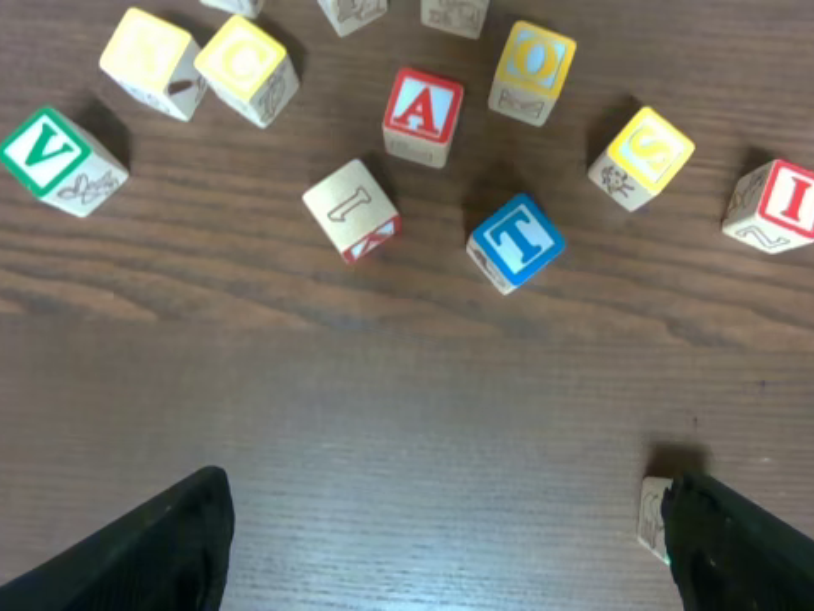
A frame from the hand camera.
**side-to-side offset of the block seen at [56, 160] from fingertips
Don't use digits.**
One hundred sixty millimetres left.

**What's the spacing between the jaw tips and the wooden cube seen at [151, 51]? Don't use digits.**
Two hundred thirty-three millimetres.

**In the camera's picture, would you move the gripper up or down to point at the block seen at [56, 160]?**
Up.

